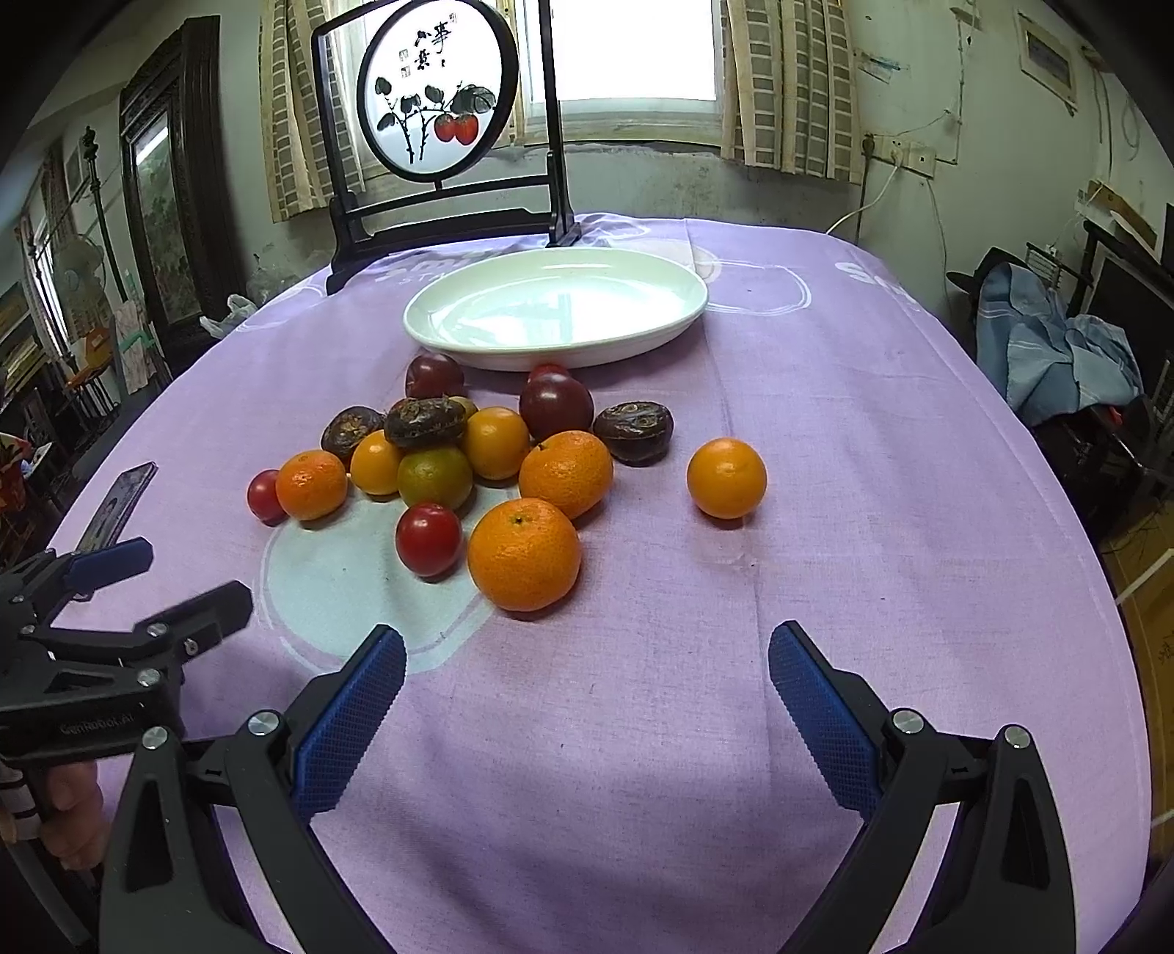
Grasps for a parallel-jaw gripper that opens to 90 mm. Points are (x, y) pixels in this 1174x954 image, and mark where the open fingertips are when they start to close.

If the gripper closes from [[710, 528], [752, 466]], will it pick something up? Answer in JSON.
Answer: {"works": true}

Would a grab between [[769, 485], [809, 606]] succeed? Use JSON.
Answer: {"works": false, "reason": "finger_hits_object"}

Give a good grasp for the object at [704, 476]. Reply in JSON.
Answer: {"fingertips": [[665, 477], [784, 503]]}

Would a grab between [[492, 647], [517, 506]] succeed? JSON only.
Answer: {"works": true}

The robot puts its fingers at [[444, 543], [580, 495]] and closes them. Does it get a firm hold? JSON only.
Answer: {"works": false, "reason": "slips"}

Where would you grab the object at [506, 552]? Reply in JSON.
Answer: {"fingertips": [[452, 592], [605, 546]]}

